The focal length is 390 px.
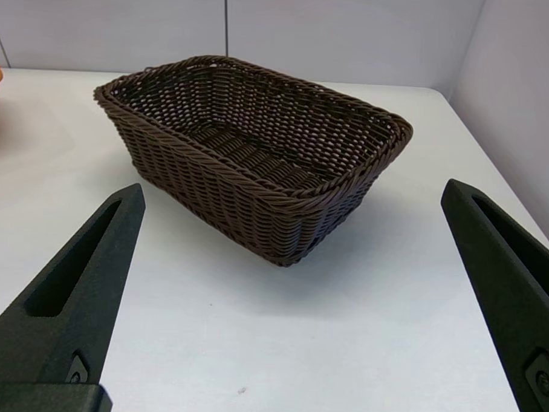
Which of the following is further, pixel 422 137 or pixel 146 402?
pixel 422 137

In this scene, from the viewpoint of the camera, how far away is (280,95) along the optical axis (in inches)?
18.79

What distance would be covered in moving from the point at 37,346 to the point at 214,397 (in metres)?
0.22

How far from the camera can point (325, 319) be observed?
31.1 cm

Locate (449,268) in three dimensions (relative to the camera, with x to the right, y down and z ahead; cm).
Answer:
(15.9, 5.7, 36.2)

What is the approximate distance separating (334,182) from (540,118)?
348 mm

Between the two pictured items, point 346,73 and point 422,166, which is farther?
point 346,73

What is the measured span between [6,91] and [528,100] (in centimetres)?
81.5

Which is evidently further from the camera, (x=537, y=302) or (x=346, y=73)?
(x=346, y=73)

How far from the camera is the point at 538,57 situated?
0.50 m

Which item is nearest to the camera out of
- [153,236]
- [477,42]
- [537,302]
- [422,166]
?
[537,302]

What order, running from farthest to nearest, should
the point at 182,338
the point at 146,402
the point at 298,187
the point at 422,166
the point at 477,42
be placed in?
1. the point at 477,42
2. the point at 422,166
3. the point at 298,187
4. the point at 182,338
5. the point at 146,402

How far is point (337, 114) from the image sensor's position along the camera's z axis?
0.44 metres

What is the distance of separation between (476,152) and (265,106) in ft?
0.96

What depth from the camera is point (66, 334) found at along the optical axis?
0.230 ft

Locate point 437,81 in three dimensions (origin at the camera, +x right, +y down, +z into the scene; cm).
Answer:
(29.7, -22.8, 73.0)

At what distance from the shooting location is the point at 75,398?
57 mm

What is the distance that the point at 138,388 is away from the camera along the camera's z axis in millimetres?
258

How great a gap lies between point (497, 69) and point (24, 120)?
714mm

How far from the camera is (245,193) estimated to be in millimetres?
304

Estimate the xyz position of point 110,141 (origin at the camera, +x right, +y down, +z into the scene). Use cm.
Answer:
(-22.7, -8.8, 52.9)

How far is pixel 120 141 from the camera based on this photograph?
1.755ft

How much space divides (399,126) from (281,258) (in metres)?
0.17
